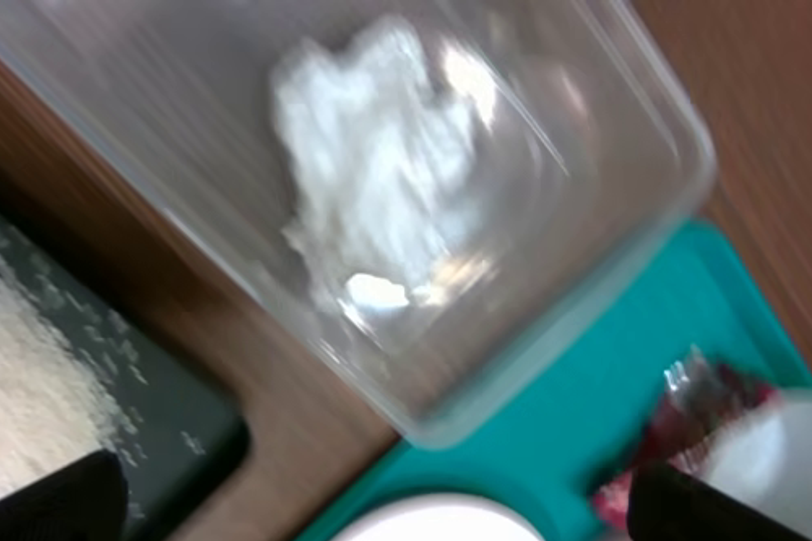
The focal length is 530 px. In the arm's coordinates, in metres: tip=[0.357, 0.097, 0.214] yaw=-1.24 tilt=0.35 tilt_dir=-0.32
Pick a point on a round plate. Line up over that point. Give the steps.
Round plate: pixel (449, 536)
Where the gripper would land: (295, 285)
Error right in the image ~ 0.095 m
Error up in the image ~ -0.170 m
Image right, in the arm's axes = (cos(yaw), sin(yaw)) = (cos(-1.24), sin(-1.24)) = (0.325, -0.946)
Image up, in the arm's axes = (-sin(yaw), cos(yaw)) = (0.946, 0.325)
Move = error right * image right + error up * image up = 0.095 * (0.325, -0.946) + (-0.170) * (0.946, 0.325) = (-0.130, -0.145) m
Target = tip + move = (0.357, 0.097) + (-0.130, -0.145) = (0.227, -0.048) m
Distance to move = sqrt((-0.130)**2 + (-0.145)**2) = 0.195 m
Lined up before moving (within 0.02 m)? 0.195 >= 0.02, so no
